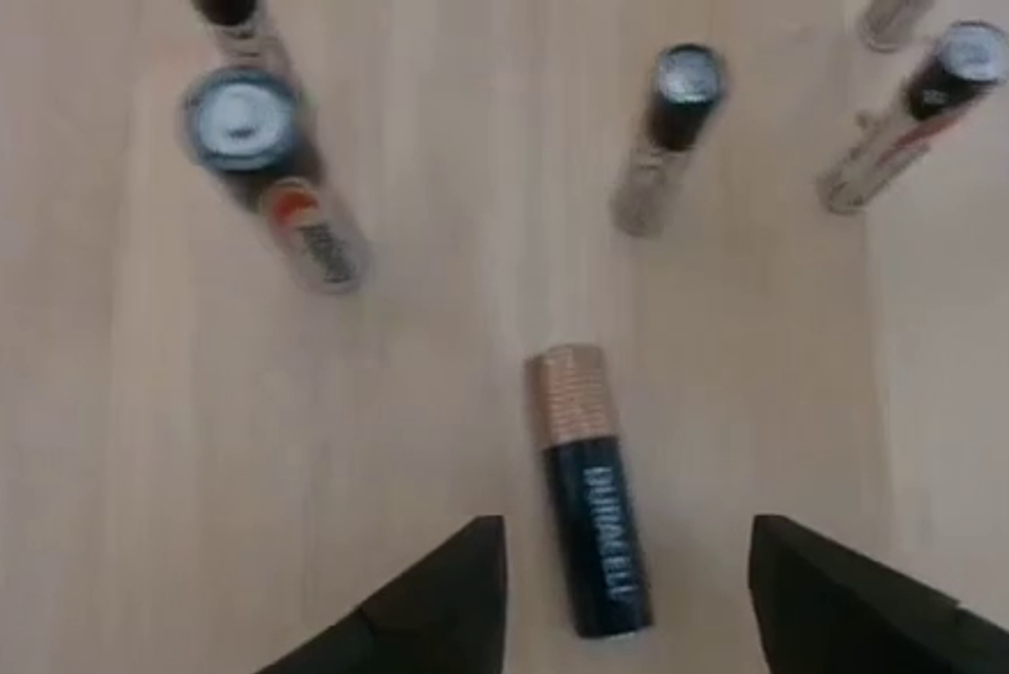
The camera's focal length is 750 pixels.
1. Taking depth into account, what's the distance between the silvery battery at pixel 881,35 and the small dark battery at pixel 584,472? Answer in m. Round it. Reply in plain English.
Going straight from the silvery battery at pixel 881,35 to the small dark battery at pixel 584,472 covers 0.10 m.
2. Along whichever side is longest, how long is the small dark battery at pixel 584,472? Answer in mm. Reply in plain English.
The longest measurement of the small dark battery at pixel 584,472 is around 47 mm.
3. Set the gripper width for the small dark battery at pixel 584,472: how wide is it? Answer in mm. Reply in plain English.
The real-world width of the small dark battery at pixel 584,472 is close to 12 mm.
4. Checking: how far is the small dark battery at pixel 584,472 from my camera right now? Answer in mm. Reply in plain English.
The range from the camera to the small dark battery at pixel 584,472 is 118 mm.
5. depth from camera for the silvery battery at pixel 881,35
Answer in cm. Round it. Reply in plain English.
Looking through the camera, the silvery battery at pixel 881,35 is about 14 cm away.
